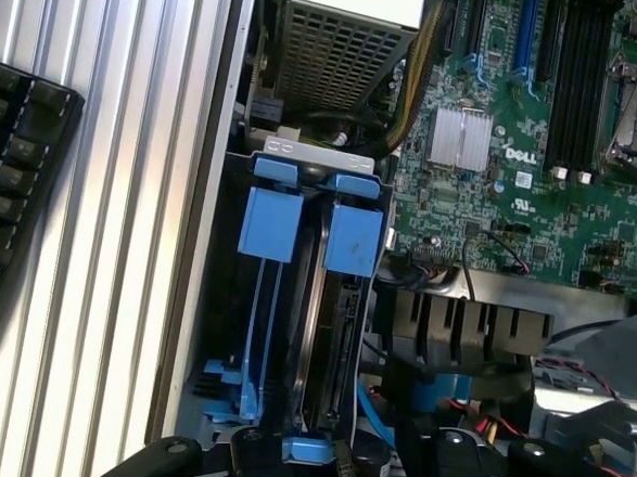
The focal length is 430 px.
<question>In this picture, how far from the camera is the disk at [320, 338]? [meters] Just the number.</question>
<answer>0.172</answer>
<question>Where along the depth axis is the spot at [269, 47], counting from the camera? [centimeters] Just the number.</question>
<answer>18.8</answer>
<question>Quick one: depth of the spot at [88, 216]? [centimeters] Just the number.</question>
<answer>30.3</answer>
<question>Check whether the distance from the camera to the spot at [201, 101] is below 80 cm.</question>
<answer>Yep.</answer>
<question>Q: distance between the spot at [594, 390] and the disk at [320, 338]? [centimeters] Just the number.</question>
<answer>18.8</answer>
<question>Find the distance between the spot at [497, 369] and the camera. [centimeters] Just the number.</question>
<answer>23.8</answer>
